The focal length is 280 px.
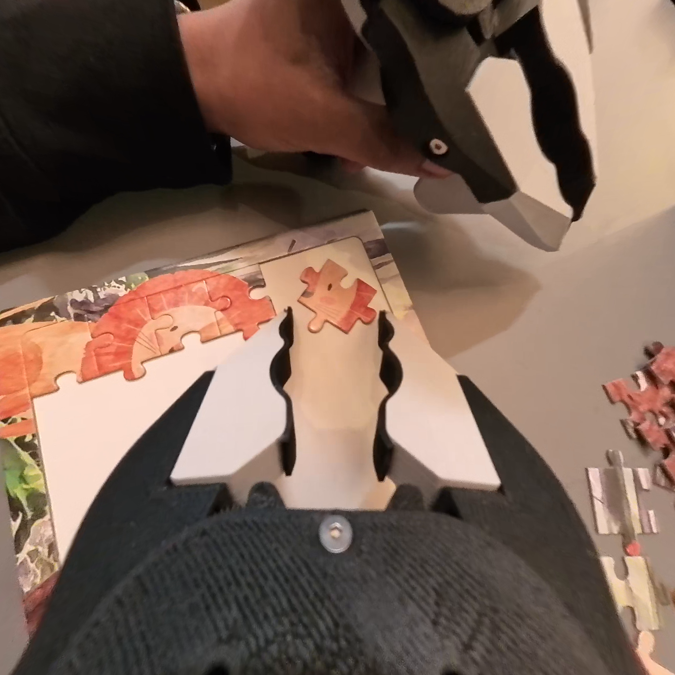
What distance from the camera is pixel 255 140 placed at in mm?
129

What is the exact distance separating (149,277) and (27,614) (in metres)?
0.159

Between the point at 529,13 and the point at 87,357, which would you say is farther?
the point at 87,357

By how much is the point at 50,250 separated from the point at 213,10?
144 millimetres

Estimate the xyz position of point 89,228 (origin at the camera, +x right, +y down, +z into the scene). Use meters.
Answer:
(-0.141, -0.062, 0.161)

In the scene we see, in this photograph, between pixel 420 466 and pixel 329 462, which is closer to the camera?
pixel 420 466

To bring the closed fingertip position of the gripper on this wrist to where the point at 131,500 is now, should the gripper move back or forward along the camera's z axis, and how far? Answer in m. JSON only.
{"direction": "back", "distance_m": 0.094}

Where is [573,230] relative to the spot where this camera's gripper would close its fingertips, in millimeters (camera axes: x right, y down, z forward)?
(153, -55, 31)

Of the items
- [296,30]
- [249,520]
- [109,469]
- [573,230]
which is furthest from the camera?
[573,230]

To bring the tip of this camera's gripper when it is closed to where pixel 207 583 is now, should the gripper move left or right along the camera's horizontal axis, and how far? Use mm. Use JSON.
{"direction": "left", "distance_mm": 20}

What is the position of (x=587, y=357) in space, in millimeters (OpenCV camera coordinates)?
(146, 12, 166)

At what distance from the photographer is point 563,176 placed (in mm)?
130

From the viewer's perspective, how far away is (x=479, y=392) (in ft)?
0.280

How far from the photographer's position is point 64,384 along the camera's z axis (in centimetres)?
14.4

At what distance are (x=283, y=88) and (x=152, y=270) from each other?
113 mm

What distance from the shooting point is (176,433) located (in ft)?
0.237

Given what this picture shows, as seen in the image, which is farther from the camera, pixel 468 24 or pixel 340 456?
pixel 340 456

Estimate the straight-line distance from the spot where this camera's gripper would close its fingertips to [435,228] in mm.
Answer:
86

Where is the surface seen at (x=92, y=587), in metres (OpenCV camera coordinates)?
(-0.040, 0.041, 0.047)

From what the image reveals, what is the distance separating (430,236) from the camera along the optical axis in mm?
176

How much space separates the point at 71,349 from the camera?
146 millimetres

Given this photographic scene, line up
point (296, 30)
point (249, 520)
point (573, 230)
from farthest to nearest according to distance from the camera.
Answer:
point (573, 230)
point (296, 30)
point (249, 520)

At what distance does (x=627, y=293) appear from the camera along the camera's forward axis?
17.6cm

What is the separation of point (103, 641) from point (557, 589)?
6.9 centimetres

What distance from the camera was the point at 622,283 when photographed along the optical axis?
17.8cm

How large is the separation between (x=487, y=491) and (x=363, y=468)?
0.092 meters
